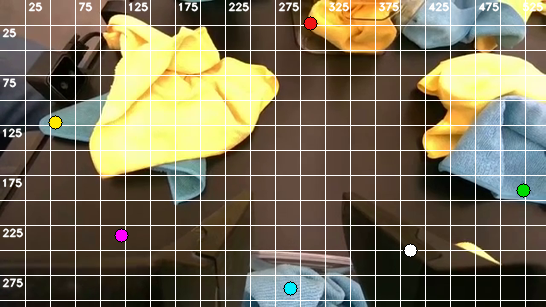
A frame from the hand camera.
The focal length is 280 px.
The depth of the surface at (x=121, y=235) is 0.288 meters.
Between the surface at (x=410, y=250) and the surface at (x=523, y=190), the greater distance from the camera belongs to the surface at (x=523, y=190).
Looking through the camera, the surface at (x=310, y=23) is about 0.418 meters away.
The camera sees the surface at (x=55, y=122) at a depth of 0.305 meters.
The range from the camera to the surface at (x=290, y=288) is 0.202 meters.
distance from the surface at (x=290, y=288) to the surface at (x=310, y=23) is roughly 0.371 meters
